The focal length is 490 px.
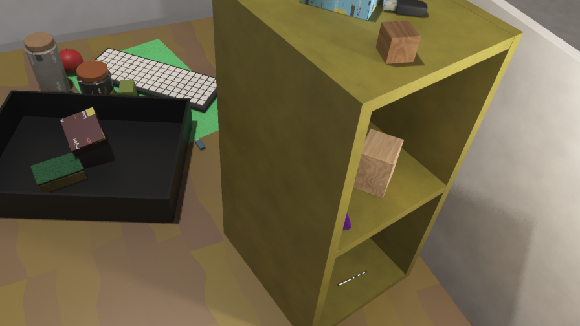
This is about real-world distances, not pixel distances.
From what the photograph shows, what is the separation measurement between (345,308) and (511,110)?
1.399 ft

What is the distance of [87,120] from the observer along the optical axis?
1028mm

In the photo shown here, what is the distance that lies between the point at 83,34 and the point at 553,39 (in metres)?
1.374

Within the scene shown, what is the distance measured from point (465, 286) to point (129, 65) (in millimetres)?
977

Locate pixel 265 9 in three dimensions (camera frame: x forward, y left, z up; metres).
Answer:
(0.543, 0.027, 0.172)

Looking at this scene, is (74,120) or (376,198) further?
(74,120)

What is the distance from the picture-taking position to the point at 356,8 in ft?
1.760

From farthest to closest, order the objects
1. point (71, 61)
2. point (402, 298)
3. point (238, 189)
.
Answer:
1. point (71, 61)
2. point (402, 298)
3. point (238, 189)

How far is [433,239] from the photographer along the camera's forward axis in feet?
3.378

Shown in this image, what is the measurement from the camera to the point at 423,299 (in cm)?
88.9

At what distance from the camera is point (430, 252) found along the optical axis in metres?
1.052

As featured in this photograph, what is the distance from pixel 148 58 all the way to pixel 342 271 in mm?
821

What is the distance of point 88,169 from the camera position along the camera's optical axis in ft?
3.433

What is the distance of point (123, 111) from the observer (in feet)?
3.737

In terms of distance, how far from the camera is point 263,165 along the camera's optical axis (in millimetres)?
674

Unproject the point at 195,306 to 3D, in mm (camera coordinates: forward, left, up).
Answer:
(849, 165, -251)

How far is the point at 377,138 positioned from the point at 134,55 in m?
0.885

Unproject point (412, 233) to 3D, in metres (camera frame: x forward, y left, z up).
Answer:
(0.837, -0.211, -0.121)

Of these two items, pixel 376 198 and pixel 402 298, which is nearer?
pixel 376 198

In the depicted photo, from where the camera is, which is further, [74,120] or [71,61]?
[71,61]

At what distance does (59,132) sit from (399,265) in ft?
2.646

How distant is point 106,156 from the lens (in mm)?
1075

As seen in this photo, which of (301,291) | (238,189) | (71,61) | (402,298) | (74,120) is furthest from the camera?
(71,61)
